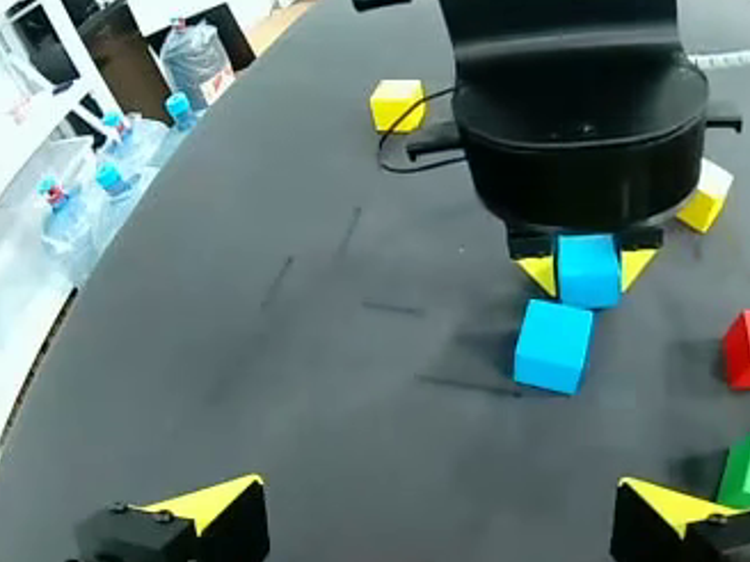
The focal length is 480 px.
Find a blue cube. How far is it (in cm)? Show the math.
Position in the image: (556, 332)
Opposite edges: (542, 388), (563, 306)
Span in pixels = √((563 − 542)² + (388 − 306)²) = 85 px
Real span ≈ 3.8 cm
Depth = focal length × real span ÷ span in pixels = 480 × 3.8 ÷ 85 = 21.5 cm
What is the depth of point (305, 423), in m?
0.229
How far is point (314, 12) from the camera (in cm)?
52.6
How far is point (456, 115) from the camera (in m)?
0.116
